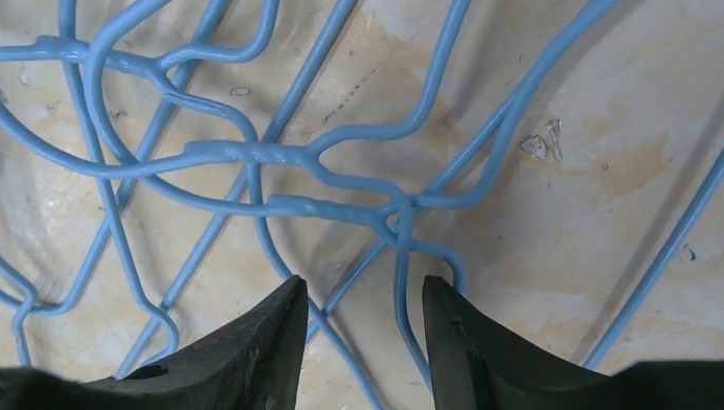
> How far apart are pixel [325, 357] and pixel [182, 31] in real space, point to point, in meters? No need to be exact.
About 0.12 m, straight-line.
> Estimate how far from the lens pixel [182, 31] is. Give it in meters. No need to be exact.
Depth: 0.13 m.
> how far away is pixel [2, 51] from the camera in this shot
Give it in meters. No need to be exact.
It's about 0.14 m away.
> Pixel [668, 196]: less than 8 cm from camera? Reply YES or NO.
NO
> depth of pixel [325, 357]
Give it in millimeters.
It's roughly 175 mm from the lens.
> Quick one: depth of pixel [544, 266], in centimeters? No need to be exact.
Close to 14 cm.
